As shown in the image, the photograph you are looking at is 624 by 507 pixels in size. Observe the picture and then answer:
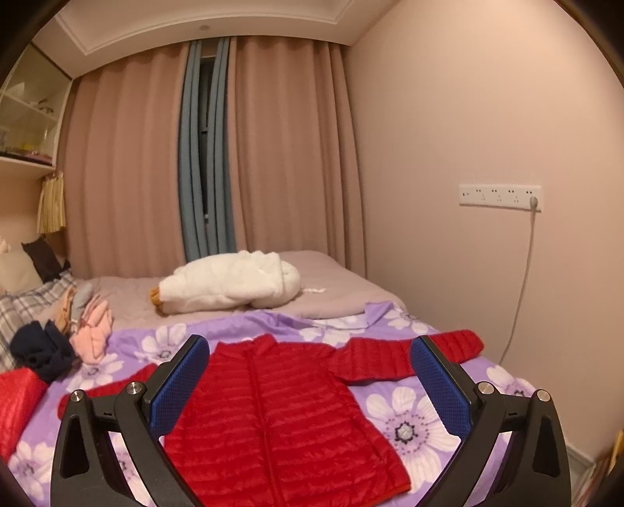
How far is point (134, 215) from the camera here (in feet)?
4.06

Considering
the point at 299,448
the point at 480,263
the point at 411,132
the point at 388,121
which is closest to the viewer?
the point at 299,448

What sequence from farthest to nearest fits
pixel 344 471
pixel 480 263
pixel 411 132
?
pixel 411 132 → pixel 480 263 → pixel 344 471

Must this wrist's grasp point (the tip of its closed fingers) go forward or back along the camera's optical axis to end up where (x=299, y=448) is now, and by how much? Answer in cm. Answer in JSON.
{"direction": "forward", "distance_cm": 18.1}

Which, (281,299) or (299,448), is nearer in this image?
(299,448)

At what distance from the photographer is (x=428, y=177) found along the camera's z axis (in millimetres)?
1028

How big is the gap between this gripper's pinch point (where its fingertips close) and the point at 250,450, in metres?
0.33

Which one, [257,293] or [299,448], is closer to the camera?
[299,448]

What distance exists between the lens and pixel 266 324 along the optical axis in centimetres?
75.4

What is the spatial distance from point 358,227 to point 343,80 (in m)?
1.19

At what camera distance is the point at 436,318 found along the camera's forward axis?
1.11 meters

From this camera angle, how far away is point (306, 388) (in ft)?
1.53

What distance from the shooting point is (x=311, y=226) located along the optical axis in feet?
5.24

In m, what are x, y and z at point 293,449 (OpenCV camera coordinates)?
(-0.030, 0.297, 0.309)

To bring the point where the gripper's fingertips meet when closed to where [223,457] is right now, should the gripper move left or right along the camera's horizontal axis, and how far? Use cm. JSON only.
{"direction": "left", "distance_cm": 14.3}

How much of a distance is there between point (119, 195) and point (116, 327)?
99.9cm

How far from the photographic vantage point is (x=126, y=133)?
1.08 m

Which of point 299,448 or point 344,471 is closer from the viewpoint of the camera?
point 344,471

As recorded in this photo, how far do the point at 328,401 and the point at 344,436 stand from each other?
98 mm

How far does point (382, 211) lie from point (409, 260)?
38.5cm

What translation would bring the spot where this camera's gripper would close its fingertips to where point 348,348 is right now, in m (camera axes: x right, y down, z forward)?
(0.093, 0.173, 0.457)

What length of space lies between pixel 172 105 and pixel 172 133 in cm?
22.2

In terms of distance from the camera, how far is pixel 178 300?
2.563ft

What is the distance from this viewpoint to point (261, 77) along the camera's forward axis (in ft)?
4.19

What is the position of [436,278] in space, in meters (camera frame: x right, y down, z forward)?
(0.626, 0.059, 1.092)

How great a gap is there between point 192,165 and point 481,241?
1.60 metres

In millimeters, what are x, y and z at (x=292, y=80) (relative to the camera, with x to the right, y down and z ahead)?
(-136, -1341, 1348)
